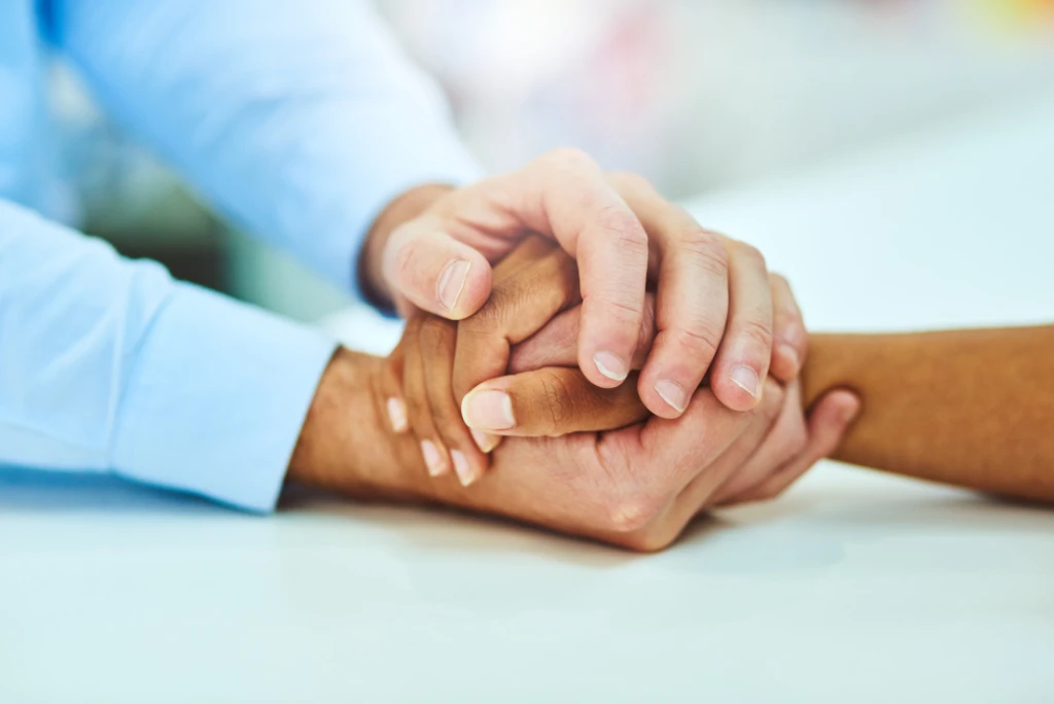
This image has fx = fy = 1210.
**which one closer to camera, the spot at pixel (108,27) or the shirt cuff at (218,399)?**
the shirt cuff at (218,399)

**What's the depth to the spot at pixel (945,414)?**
53.2 centimetres

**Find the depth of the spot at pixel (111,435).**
50.1 centimetres

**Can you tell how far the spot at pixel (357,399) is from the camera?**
51.8 centimetres

